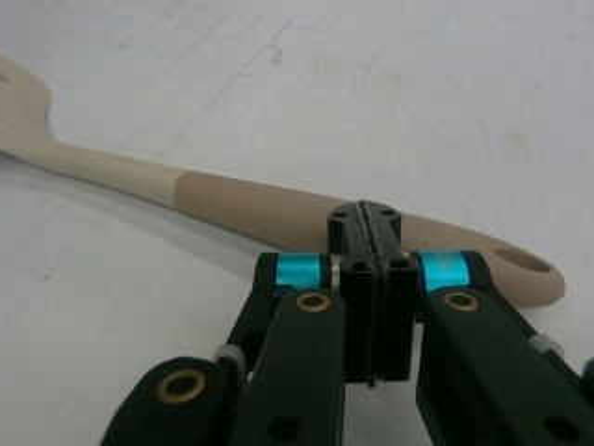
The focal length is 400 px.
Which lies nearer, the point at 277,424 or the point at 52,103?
the point at 277,424

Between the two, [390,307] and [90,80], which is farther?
[90,80]

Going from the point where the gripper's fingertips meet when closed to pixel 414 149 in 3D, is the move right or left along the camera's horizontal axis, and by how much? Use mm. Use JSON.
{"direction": "right", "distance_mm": 29}

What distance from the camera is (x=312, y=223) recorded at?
0.347 ft

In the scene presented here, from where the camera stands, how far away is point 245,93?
0.598 ft

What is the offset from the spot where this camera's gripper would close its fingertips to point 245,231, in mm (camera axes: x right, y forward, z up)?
(-31, 16, 4)

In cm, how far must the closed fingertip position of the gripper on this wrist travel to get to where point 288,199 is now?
2.2

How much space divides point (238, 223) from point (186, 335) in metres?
0.04

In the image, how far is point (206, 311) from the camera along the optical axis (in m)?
0.12

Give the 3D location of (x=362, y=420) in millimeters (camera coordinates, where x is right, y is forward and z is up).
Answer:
(16, 98, -49)

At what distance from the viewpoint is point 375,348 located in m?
0.08

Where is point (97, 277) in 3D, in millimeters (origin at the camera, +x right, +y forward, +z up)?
(-65, 135, -18)

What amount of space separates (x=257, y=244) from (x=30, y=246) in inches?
3.31

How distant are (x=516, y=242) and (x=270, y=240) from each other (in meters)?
0.07

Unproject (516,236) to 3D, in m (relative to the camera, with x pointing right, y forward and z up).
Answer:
(0.068, 0.121, -0.004)

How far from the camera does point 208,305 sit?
12.3cm

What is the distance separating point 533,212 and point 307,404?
11.1 cm

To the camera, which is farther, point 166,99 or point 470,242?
point 166,99

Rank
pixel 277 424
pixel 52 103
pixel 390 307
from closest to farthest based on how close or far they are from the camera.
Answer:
1. pixel 277 424
2. pixel 390 307
3. pixel 52 103

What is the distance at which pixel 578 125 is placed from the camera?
144 mm

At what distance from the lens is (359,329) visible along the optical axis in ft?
0.24

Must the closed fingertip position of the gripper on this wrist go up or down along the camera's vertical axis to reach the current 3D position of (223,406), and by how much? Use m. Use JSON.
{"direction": "down", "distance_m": 0.017}

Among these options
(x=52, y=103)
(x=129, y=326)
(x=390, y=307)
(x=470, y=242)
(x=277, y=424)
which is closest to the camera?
(x=277, y=424)

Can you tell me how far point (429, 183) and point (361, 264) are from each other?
0.07m

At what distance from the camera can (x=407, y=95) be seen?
0.545ft

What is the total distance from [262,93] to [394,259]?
128mm

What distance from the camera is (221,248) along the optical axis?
0.14 m
